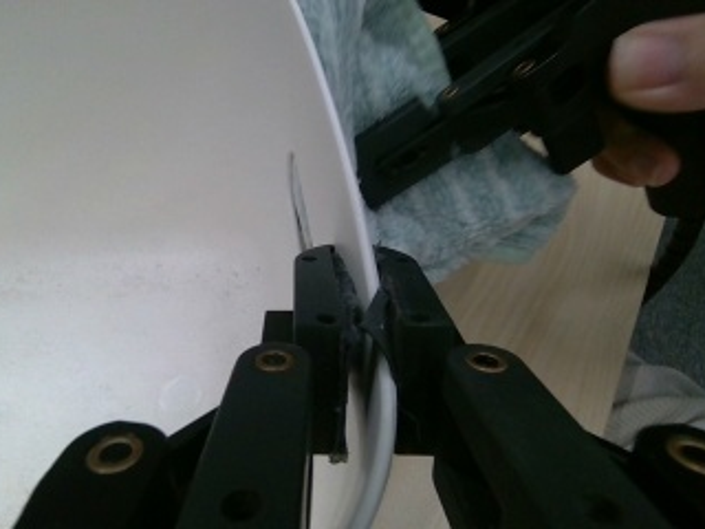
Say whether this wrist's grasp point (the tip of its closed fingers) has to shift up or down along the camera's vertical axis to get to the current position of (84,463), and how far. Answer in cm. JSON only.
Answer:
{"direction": "down", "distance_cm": 1.7}

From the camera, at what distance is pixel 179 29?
0.184 metres

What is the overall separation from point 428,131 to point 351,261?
0.070 m

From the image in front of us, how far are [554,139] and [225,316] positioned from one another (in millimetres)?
153

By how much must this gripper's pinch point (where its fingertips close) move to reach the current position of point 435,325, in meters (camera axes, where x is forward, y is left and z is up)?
(-0.033, -0.014, -0.003)

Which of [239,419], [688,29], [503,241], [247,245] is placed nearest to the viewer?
[239,419]

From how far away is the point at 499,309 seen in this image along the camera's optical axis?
264 mm

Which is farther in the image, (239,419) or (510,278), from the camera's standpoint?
(510,278)

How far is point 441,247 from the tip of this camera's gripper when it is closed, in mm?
79

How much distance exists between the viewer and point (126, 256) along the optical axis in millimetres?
232

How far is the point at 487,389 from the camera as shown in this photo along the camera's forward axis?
0.224ft

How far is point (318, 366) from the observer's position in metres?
0.082

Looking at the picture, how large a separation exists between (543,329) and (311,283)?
198mm

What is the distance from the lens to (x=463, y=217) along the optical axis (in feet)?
0.583

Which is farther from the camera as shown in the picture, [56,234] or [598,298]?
[598,298]

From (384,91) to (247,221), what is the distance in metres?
0.094

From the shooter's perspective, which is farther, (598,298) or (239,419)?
(598,298)

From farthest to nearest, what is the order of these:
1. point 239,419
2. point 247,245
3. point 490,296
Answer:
1. point 490,296
2. point 247,245
3. point 239,419

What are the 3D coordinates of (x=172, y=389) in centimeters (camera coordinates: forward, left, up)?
(20.4, 7.9, -5.5)

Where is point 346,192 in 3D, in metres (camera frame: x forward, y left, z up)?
(0.104, 0.001, 0.016)

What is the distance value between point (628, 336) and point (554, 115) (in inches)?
6.52

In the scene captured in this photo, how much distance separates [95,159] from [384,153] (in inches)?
5.77

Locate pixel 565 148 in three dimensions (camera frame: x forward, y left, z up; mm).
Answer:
(162, -69, 38)

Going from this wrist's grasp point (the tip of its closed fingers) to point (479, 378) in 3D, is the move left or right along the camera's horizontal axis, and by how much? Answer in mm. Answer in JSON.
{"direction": "right", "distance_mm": 19}

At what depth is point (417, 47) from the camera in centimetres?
15.8

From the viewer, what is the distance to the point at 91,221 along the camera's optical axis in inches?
9.01

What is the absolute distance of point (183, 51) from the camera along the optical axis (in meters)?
0.189
